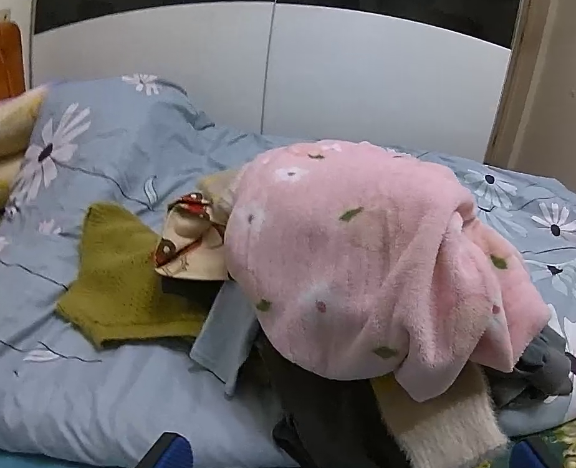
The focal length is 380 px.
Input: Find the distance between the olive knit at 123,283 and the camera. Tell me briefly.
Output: Roughly 50.0cm.
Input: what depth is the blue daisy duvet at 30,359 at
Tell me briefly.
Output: I'd estimate 38.0cm.
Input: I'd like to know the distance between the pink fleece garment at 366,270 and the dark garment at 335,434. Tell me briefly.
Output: About 14.7cm apart.
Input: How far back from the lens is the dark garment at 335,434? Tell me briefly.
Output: Roughly 29.0cm.
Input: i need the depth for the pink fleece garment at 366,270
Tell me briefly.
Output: Maybe 26.2cm.
